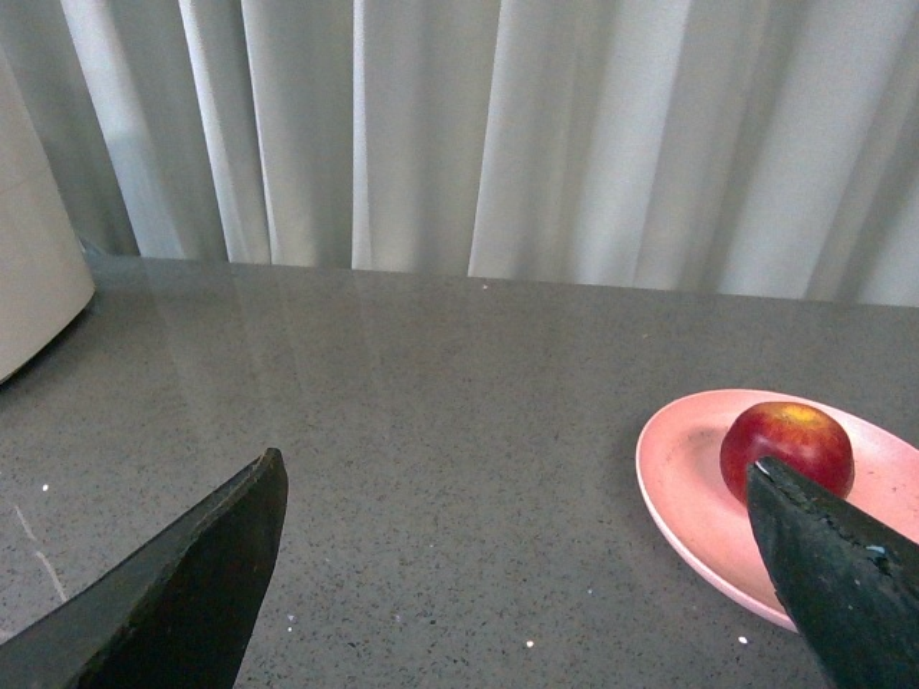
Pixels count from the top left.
Q: Which way should the wrist camera pan, left or right, to push the apple out of the image soonest?
A: left
Q: If this image is rotated 90 degrees clockwise, would the apple end up above or below the gripper?
A: below
